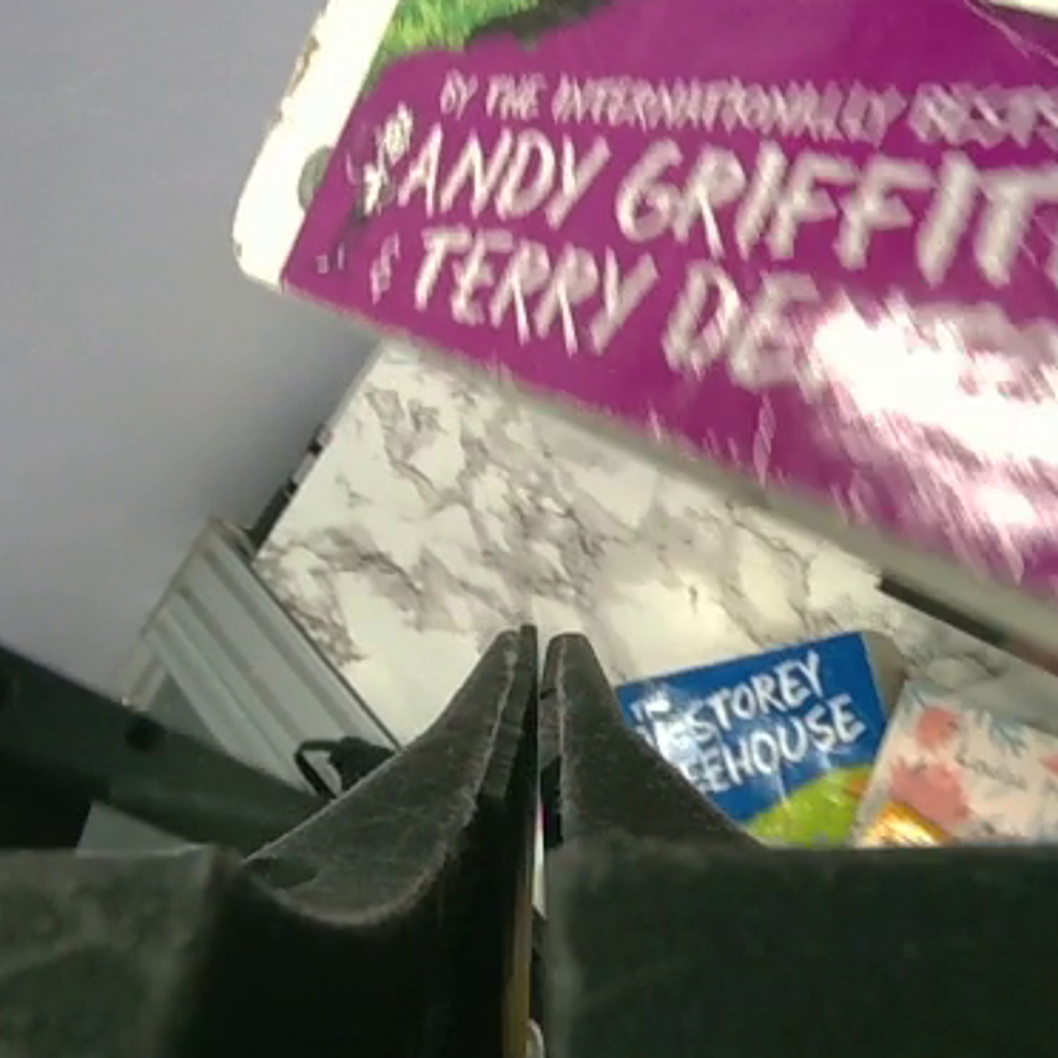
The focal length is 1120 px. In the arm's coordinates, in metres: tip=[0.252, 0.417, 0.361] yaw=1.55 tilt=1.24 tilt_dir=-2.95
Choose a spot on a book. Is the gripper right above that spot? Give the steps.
Book: pixel (769, 732)
Where the gripper would land: (1024, 785)
Offset right in the image ≈ -0.101 m
Offset up in the image ≈ 0.028 m
Image right, in the arm's axes = (cos(yaw), sin(yaw)) = (cos(1.55), sin(1.55)) = (0.021, 1.000)
Image up, in the arm's axes = (-sin(yaw), cos(yaw)) = (-1.000, 0.021)
Move = offset right * image right + offset up * image up = -0.101 * (0.021, 1.000) + 0.028 * (-1.000, 0.021) = (-0.030, -0.100) m
Goal = tip + move = (0.252, 0.417) + (-0.030, -0.100) = (0.222, 0.317) m
Distance to move = sqrt((-0.030)^2 + (-0.100)^2) = 0.104 m
Lined up (within 0.02 m)? 0.104 >= 0.02, so no
